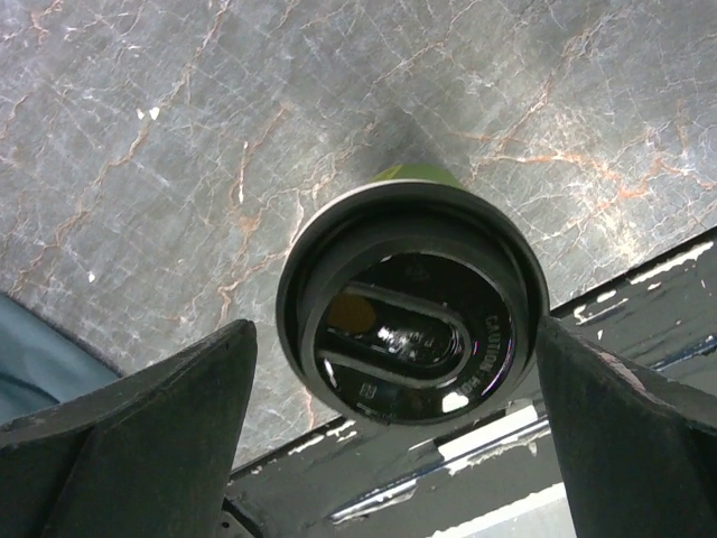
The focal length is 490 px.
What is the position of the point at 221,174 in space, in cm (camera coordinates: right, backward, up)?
(-7.4, -26.9, 5.1)

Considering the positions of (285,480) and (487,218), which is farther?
(285,480)

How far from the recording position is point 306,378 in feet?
0.51

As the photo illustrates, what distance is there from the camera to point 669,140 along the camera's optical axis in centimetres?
23.1

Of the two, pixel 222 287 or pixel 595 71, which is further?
pixel 222 287

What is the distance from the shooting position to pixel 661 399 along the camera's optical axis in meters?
0.08

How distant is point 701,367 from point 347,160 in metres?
0.24

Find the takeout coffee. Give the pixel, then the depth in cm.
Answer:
(407, 331), 14.7 cm

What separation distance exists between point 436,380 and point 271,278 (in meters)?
0.16

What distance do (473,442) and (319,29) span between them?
261 millimetres

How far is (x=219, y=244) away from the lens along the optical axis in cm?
28.5

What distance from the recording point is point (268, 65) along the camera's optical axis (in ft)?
0.80

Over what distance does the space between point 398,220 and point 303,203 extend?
135 millimetres

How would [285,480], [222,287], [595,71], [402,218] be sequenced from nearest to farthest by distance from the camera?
1. [402,218]
2. [595,71]
3. [222,287]
4. [285,480]

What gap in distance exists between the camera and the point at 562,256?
0.26 meters

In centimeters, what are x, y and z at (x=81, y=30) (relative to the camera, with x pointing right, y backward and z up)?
(-13.6, -25.0, 11.8)

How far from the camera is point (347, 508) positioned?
348 millimetres

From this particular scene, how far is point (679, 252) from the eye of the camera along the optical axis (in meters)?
0.25
